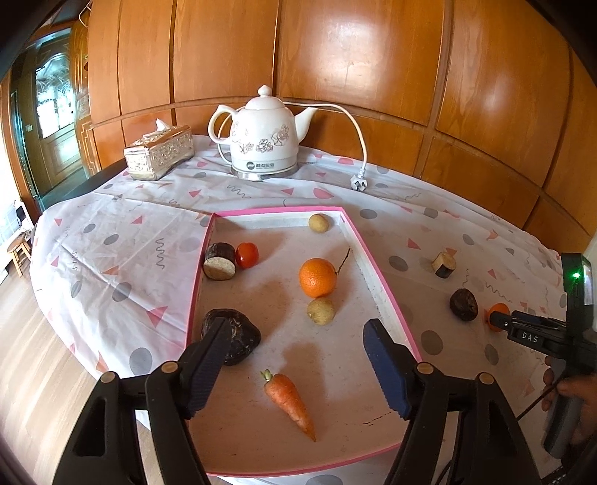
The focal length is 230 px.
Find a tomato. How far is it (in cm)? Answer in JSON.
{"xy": [246, 254], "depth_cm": 24.5}
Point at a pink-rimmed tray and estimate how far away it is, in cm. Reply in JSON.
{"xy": [356, 311], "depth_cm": 22.4}
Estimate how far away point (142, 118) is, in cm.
59.8
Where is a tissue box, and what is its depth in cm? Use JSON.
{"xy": [159, 152], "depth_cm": 42.5}
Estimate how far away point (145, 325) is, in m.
0.191
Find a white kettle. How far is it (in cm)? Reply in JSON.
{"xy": [261, 134], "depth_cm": 38.1}
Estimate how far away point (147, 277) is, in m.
0.239
